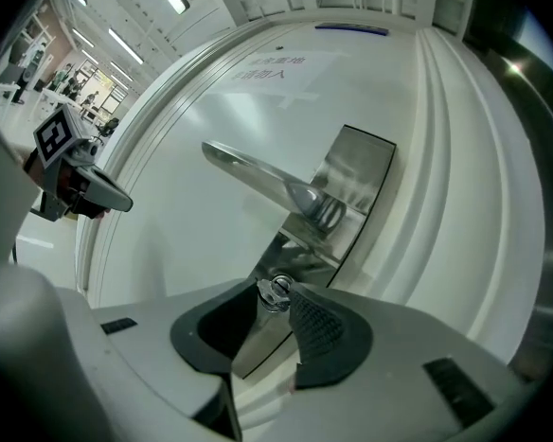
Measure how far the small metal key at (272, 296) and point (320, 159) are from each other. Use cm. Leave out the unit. 16.3
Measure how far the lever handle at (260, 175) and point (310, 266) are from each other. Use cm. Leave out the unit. 9.2
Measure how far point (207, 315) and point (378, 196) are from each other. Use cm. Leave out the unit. 16.7
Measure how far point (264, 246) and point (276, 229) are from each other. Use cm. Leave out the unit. 2.3
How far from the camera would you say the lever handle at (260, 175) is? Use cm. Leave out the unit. 9.3
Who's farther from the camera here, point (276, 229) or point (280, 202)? point (276, 229)
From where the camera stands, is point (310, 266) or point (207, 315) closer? point (207, 315)
